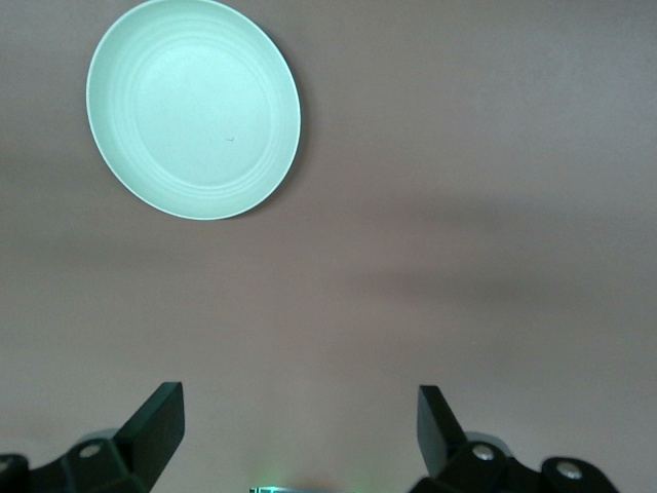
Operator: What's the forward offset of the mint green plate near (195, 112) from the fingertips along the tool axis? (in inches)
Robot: Approx. 11.8 in
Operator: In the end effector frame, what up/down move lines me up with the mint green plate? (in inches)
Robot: Up by 7.0 in
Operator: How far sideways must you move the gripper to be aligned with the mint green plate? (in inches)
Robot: Left by 5.4 in
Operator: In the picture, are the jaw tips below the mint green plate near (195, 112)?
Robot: Yes
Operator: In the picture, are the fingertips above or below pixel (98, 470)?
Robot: Above
